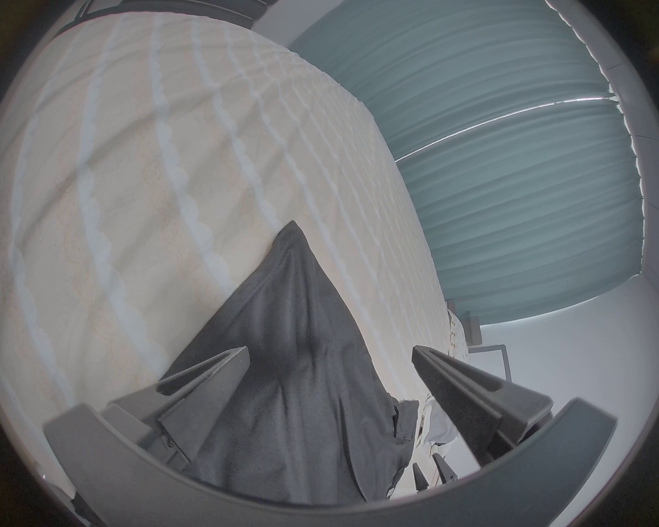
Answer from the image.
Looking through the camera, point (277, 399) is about 13.2cm away.
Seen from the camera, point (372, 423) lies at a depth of 22.4cm.
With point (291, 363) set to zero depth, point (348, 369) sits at 5.9cm.
